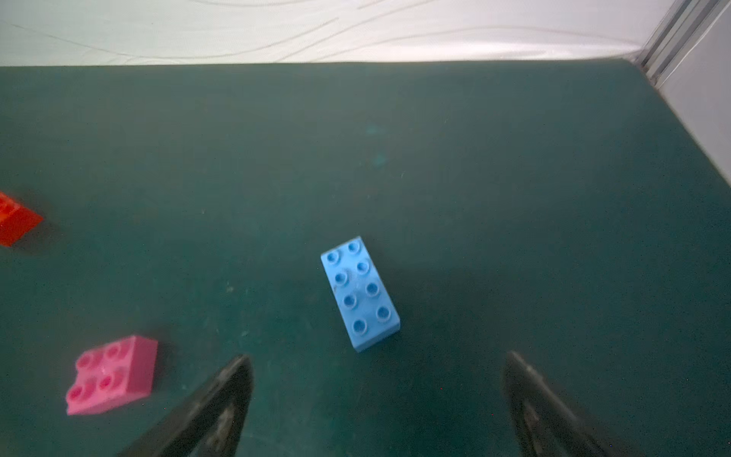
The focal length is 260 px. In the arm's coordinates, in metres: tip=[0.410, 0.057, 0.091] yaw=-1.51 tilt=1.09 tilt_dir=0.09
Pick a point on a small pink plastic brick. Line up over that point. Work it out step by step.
Small pink plastic brick: at (115, 368)
Spot straight below the gripper: (377, 393)
Offset right in the image ≈ -0.165 m
Offset up in the image ≈ 0.010 m
Image right, in the arm's axes = (cos(yaw), sin(yaw)) = (cos(-1.51), sin(-1.51)) = (0.061, -0.998)
Image up, in the arm's axes = (-sin(yaw), cos(yaw)) = (0.998, 0.061)
Move = offset right × image right + offset up × image up = -0.165 × (0.061, -0.998) + 0.010 × (0.998, 0.061) = (0.000, 0.165) m
Goal = tip + move = (0.410, 0.057) + (0.000, 0.165) = (0.410, 0.222) m
Length of the move = √(0.000² + 0.165²) = 0.165 m
Lined up before moving (within 0.02 m)? 0.165 ≥ 0.02, so no
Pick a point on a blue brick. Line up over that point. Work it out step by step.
Blue brick: at (366, 308)
Spot straight below the gripper: (377, 393)
Offset right in the image ≈ -0.005 m
Offset up in the image ≈ 0.041 m
Image right, in the arm's axes = (cos(yaw), sin(yaw)) = (cos(-1.51), sin(-1.51)) = (0.061, -0.998)
Image up, in the arm's axes = (-sin(yaw), cos(yaw)) = (0.998, 0.061)
Move = offset right × image right + offset up × image up = -0.005 × (0.061, -0.998) + 0.041 × (0.998, 0.061) = (0.041, 0.007) m
Goal = tip + move = (0.410, 0.057) + (0.041, 0.007) = (0.451, 0.064) m
Length of the move = √(0.041² + 0.007²) = 0.042 m
Lined up before moving (within 0.02 m)? 0.042 ≥ 0.02, so no
